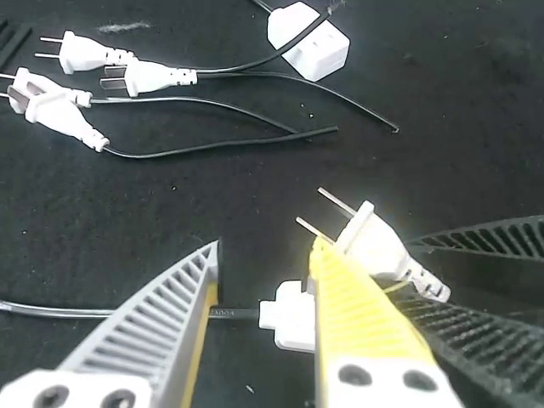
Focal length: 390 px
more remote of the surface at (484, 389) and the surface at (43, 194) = the surface at (43, 194)
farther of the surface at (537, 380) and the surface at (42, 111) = the surface at (42, 111)
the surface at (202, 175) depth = 209 millimeters
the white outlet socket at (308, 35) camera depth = 212 millimeters
